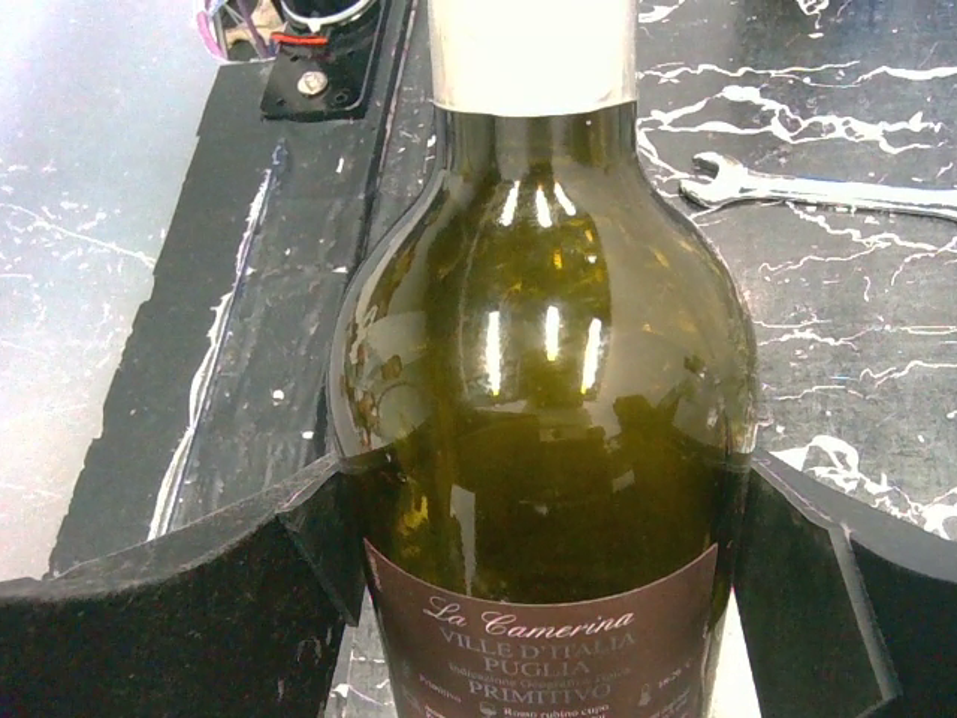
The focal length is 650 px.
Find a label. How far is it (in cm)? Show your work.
Position in the image: (530, 56)
Edges: (432, 58), (634, 58)
Span in pixels = 634 - 432 = 202 px
Real span: about 2.9 cm
Depth = focal length * real span / span in pixels = 650 * 2.9 / 202 = 9.3 cm
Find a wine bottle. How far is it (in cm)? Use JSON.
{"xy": [543, 388], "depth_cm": 8.7}
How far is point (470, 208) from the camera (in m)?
0.093
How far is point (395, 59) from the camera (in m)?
0.431
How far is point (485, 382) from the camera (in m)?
0.088
